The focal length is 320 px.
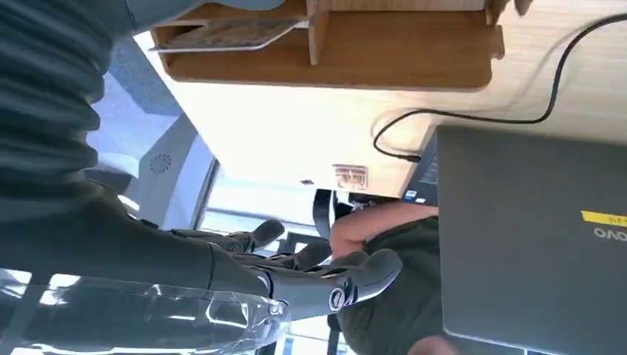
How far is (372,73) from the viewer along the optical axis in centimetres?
17.7

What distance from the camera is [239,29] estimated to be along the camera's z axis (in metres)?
0.158

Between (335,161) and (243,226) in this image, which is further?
(243,226)

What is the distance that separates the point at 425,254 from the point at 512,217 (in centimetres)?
60.7

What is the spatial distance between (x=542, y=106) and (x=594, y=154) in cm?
9.3

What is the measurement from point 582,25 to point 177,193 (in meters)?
1.245

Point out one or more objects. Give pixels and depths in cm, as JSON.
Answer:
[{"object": "wooden box", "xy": [385, 62], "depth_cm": 17.9}, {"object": "pale printed card", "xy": [222, 33], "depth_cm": 15.2}]

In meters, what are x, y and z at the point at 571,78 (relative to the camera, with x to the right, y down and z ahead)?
(0.252, -0.099, 0.310)

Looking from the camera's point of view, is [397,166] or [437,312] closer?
[397,166]

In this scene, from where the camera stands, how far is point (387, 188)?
0.612 metres

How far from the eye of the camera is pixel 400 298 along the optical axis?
863mm

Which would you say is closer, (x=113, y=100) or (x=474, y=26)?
(x=474, y=26)

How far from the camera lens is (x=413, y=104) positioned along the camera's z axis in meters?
0.385

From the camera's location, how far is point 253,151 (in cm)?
56.2

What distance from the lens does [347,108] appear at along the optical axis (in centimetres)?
41.3

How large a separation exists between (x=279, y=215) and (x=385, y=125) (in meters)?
2.591

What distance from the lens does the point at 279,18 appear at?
16.7 cm

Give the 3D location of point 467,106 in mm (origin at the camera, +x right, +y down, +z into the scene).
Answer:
(179, -86, 371)
